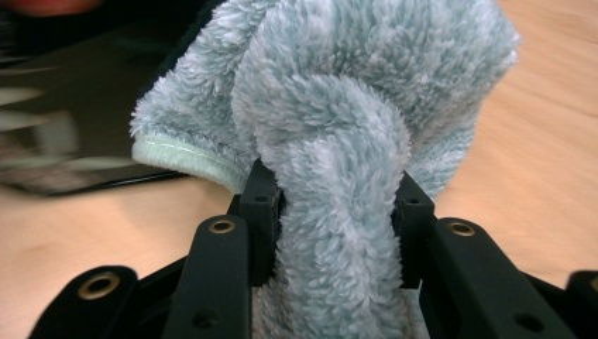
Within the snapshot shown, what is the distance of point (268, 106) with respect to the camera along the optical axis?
0.08 metres

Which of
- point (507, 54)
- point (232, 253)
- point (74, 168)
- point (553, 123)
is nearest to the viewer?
point (232, 253)

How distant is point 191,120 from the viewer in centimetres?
8.7

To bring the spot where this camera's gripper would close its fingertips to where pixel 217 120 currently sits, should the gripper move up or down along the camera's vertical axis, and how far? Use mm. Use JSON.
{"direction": "up", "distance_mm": 21}

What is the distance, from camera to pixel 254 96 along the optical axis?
8.2 cm

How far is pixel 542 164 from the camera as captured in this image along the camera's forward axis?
0.14 m

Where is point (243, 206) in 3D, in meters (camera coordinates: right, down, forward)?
(-0.014, 0.009, 0.075)

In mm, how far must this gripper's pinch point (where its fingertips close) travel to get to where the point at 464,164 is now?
73

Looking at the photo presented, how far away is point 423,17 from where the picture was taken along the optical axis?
74mm

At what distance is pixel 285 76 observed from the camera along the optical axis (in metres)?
0.08

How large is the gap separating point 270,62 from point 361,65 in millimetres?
23

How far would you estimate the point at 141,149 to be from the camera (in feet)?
0.28

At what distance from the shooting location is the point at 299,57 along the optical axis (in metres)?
0.07

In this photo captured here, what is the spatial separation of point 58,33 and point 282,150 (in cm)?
6.0

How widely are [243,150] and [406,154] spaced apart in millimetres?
49

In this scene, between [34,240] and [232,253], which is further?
[34,240]

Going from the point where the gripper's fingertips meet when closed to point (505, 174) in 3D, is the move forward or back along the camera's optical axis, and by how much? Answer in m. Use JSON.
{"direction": "forward", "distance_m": 0.026}

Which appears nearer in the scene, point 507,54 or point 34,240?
point 507,54

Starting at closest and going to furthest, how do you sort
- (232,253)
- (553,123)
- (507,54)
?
1. (232,253)
2. (507,54)
3. (553,123)

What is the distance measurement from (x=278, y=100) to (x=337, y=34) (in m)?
0.02

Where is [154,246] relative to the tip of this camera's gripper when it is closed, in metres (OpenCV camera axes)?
(-0.063, 0.022, 0.002)

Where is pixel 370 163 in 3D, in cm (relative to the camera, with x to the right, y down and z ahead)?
(1.8, -0.2, 7.7)

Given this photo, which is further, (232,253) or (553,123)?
(553,123)

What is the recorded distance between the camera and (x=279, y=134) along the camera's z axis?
0.08 metres

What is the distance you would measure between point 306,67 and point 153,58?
3.6cm

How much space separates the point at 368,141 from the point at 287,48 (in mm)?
31

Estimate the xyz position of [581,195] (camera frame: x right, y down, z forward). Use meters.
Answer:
(0.126, 0.012, 0.136)
